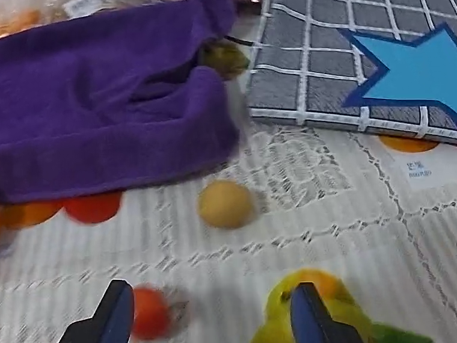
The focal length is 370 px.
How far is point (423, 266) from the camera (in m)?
0.16
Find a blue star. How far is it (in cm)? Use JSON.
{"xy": [426, 72], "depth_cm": 22.9}
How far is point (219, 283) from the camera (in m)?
0.17
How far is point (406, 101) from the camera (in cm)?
20.7
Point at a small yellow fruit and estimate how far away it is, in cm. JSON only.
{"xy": [225, 205], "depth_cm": 17.5}
